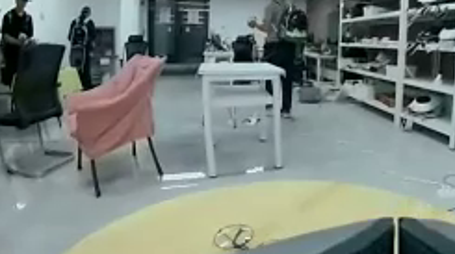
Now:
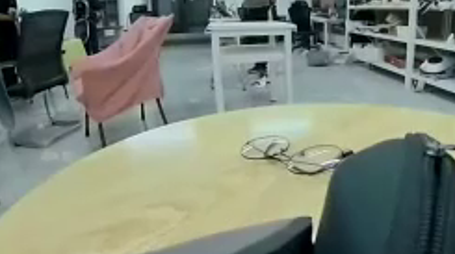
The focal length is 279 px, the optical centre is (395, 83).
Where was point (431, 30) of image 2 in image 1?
[420, 70]
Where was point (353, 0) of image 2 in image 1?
[345, 38]
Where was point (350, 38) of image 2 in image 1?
[341, 74]
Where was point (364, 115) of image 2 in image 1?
[324, 196]
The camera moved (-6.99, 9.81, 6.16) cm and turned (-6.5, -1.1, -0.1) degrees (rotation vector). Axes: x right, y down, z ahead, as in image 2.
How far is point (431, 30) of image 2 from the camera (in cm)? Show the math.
In image 1: (420, 70)
Lens distortion: small
Corrected for the turn = (420, 70) rotated by (6.5, 1.1, 0.1) degrees = (426, 38)
Shift in y = 38 - 30 = 8 px, too small to triangulate
Depth by eye ≈ 384.5 cm
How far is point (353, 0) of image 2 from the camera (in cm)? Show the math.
In image 1: (345, 38)
Lens distortion: small
Corrected for the turn = (345, 38) rotated by (6.5, 1.1, 0.1) degrees = (349, 5)
Shift in y = 5 - 0 = 5 px, too small to triangulate
Depth by eye ≈ 499.1 cm
